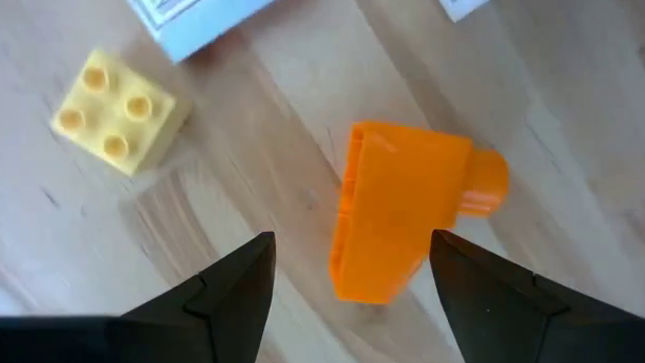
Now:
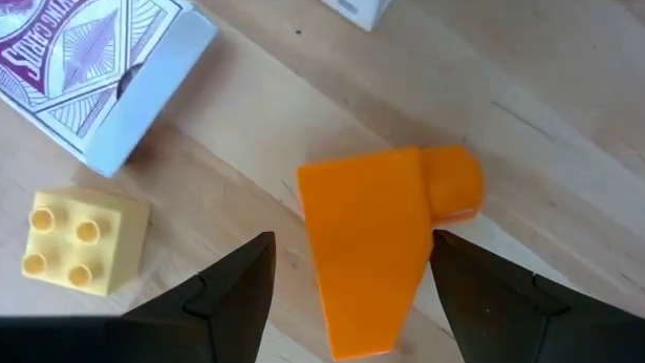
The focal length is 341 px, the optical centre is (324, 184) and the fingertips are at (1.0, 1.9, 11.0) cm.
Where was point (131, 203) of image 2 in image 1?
[179, 95]
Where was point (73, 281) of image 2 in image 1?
[107, 150]
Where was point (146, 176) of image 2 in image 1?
[201, 76]
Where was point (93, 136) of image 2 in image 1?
[173, 17]
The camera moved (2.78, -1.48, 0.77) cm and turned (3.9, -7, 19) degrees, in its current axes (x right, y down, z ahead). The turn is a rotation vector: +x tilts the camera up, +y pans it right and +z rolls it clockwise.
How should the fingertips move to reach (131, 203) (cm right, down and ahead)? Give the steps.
Match in image 1: (179, 95)
Lens distortion: small
Corrected for the turn = (179, 95) rotated by (-3.9, 7, -19) degrees = (211, 165)
Shift in x = 211 - 131 = 80 px
Pixels from centre = 211 - 324 = -113 px
Depth = (focal length * move right - pixels from centre * move ahead) / shift = (341 * 2.78 - (-113) * 0.77) / 80 = (947.98 - (-87.01)) / 80 = 1034.99 / 80 = 12.9 cm
Right of the camera = (x - centre x) * depth / focal length = (131 - 324) * 12.9 / 341 = -7.3 cm
Down from the camera = (y - centre y) * depth / focal length = (203 - 184) * 12.9 / 341 = 0.7 cm
From the fingertips = (right, down, depth) - fingertips = (-7.3, 0.7, 12.9) - (1.0, 1.9, 11.0) = (-8.3, -1.2, 1.9) cm
Between the fingers? no
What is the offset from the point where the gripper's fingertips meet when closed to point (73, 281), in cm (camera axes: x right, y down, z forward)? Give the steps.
Match in image 1: (107, 150)
Lens distortion: small
Corrected for the turn = (107, 150) rotated by (-3.9, 7, -19) degrees = (165, 236)
Shift in x = 165 - 73 = 92 px
Pixels from centre = 165 - 324 = -159 px
Depth = (focal length * move right - pixels from centre * move ahead) / shift = (341 * 2.78 - (-159) * 0.77) / 92 = (947.98 - (-122.43)) / 92 = 1070.41 / 92 = 11.6 cm
Right of the camera ~ -8.7 cm
Down from the camera ~ 3.4 cm
From the fingertips = (right, down, depth) - fingertips = (-8.7, 3.4, 11.6) - (1.0, 1.9, 11.0) = (-9.7, 1.5, 0.6) cm
Between the fingers? no
